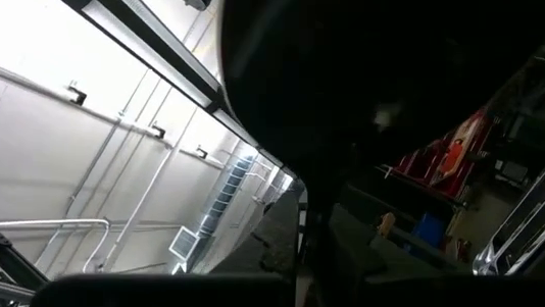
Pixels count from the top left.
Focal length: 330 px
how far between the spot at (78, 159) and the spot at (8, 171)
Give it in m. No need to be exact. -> 0.46 m.
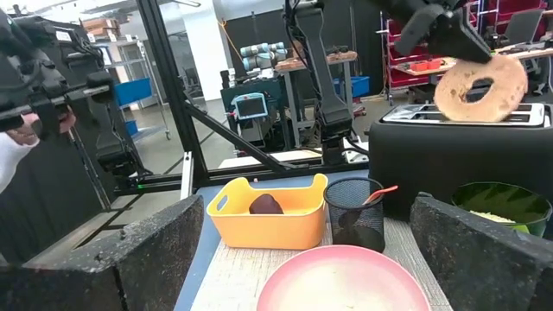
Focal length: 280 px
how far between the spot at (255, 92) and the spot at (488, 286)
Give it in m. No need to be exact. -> 2.71 m.
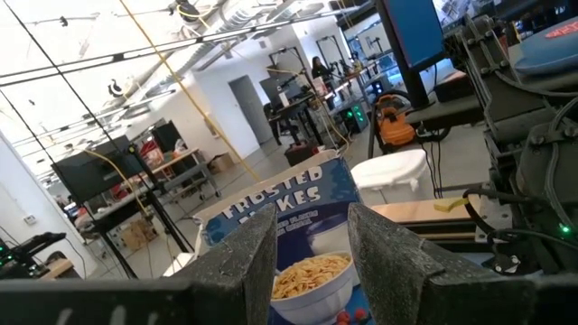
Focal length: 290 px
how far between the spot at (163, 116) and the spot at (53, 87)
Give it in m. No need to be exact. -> 1.55 m.
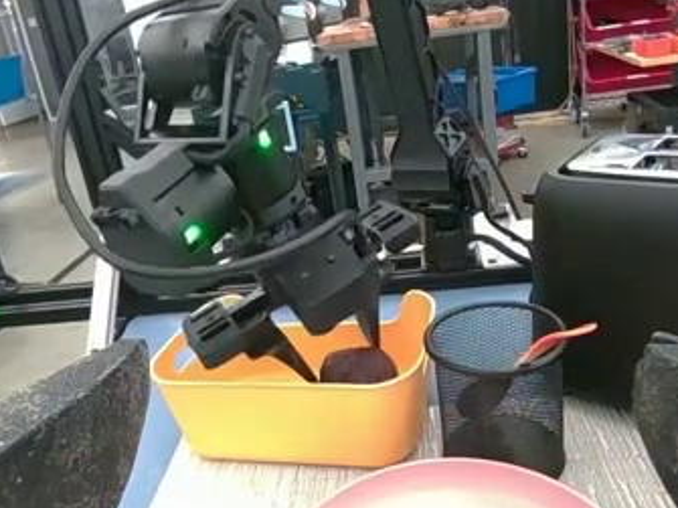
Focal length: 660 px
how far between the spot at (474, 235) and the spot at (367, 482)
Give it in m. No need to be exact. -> 0.36 m.
